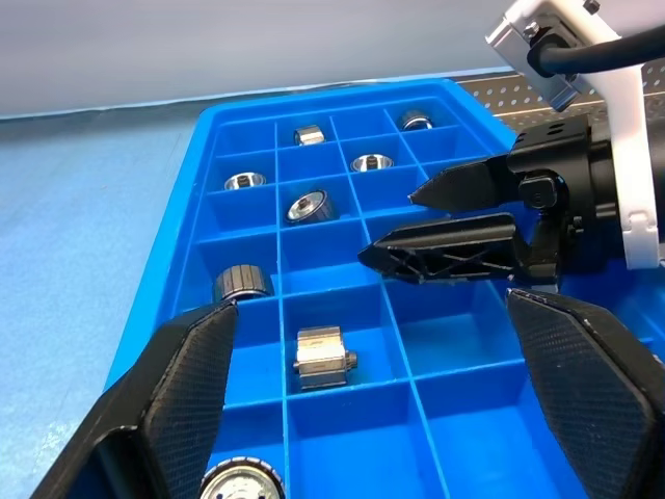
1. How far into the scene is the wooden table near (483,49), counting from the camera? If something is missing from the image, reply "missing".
missing
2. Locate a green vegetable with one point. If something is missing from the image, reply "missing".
missing
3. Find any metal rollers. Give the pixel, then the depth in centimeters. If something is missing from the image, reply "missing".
(309,205), 26.9 cm
